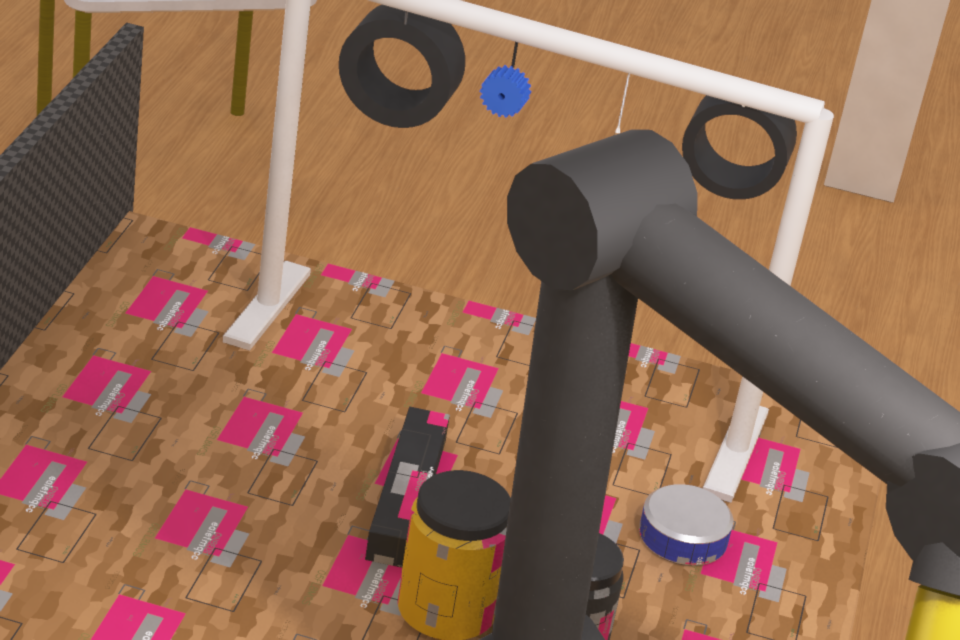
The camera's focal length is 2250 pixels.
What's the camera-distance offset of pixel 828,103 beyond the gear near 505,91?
2.7 m
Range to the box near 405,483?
2.1 m
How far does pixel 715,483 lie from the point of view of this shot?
2.2 m
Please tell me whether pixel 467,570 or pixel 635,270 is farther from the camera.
Pixel 467,570
